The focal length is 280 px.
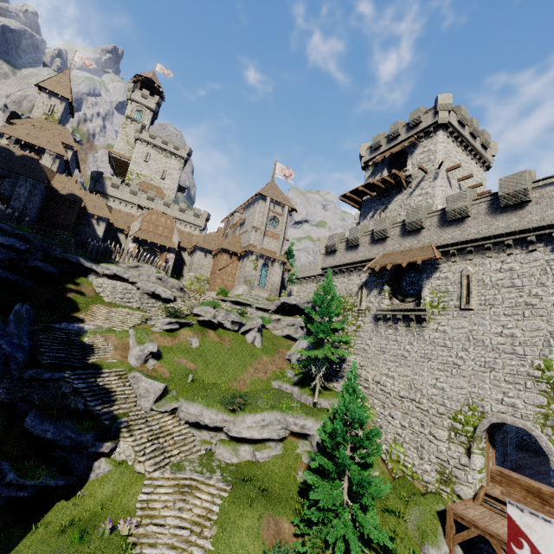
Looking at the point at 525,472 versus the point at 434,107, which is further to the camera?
the point at 434,107

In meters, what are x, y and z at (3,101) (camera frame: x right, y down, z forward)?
(-74.56, -47.86, 75.62)

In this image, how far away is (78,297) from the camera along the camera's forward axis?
25.6 metres

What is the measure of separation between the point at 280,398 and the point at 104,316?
692 inches

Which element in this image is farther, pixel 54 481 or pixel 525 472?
pixel 525 472

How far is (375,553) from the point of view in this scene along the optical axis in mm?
11953

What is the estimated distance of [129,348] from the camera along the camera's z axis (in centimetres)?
2164

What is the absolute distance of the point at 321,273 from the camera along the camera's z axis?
29.5 meters

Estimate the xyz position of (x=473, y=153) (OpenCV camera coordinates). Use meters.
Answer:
(21.82, -13.73, 30.83)

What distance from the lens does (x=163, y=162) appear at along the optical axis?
60.4 m

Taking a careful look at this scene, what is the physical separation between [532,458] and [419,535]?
18639 millimetres

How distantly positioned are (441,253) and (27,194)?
3771 cm

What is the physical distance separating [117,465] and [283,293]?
110 feet

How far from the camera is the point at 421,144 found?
2983 centimetres

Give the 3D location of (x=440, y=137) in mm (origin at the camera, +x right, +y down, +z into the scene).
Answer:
(16577, -14202, 28141)

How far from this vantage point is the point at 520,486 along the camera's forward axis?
227 inches

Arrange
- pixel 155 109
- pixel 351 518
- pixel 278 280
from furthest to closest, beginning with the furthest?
pixel 155 109
pixel 278 280
pixel 351 518

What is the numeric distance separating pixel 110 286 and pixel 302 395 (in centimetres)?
2165

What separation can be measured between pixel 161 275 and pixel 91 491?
21191mm

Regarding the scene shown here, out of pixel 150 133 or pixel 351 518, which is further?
pixel 150 133

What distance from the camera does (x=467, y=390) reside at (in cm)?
1600

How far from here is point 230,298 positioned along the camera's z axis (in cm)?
3712

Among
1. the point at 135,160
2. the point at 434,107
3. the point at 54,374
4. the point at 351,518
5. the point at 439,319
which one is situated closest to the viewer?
the point at 351,518
